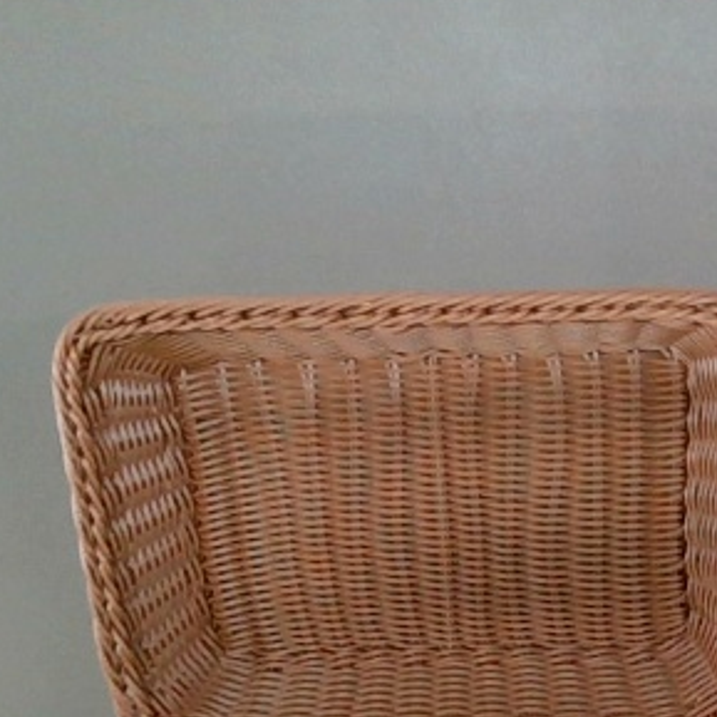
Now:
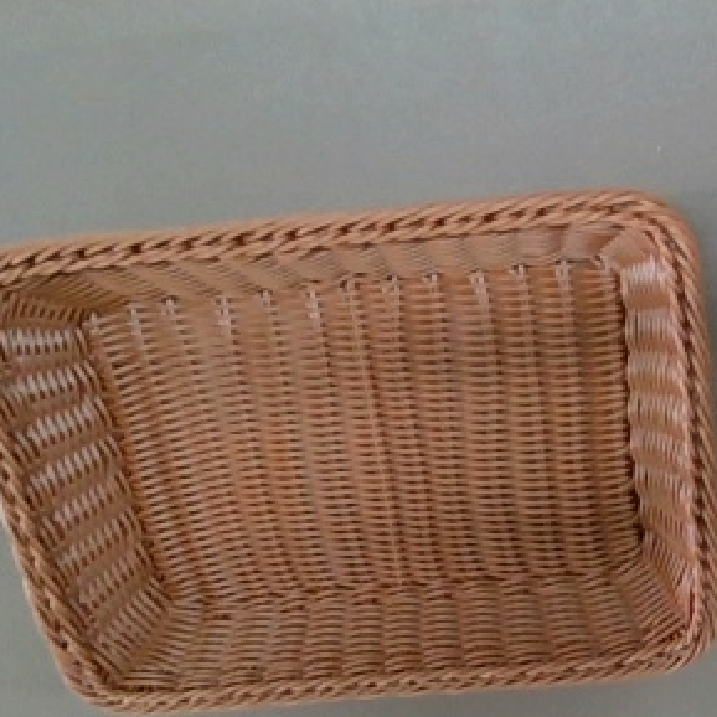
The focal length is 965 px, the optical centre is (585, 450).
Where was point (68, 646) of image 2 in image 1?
[127, 689]
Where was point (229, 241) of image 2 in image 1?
[334, 313]
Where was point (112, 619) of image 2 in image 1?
[170, 665]
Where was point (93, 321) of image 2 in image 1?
[182, 376]
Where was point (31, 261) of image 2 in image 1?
[143, 319]
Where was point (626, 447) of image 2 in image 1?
[680, 529]
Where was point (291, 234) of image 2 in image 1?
[393, 311]
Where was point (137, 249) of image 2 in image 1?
[246, 315]
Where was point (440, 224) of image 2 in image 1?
[534, 311]
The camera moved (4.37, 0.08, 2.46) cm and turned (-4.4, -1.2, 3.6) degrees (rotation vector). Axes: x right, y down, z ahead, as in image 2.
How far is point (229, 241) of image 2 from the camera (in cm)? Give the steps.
In image 1: (334, 313)
Lens distortion: small
Corrected for the turn = (334, 313) rotated by (4.4, 1.2, -3.6) degrees = (342, 253)
Shift in x = 342 - 229 = 113 px
Pixels from centre = 342 - 585 = -243 px
Depth = (focal length * move right - pixels from centre * move ahead) / shift = (965 * 4.37 - (-243) * 2.46) / 113 = (4217.05 - (-597.78)) / 113 = 4814.83 / 113 = 42.6 cm
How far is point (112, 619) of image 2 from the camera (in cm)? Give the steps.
In image 1: (170, 665)
Lens distortion: small
Corrected for the turn = (170, 665) rotated by (4.4, 1.2, -3.6) degrees = (211, 611)
Shift in x = 211 - 112 = 99 px
Pixels from centre = 211 - 585 = -374 px
Depth = (focal length * move right - pixels from centre * move ahead) / shift = (965 * 4.37 - (-374) * 2.46) / 99 = (4217.05 - (-920.04)) / 99 = 5137.09 / 99 = 51.9 cm
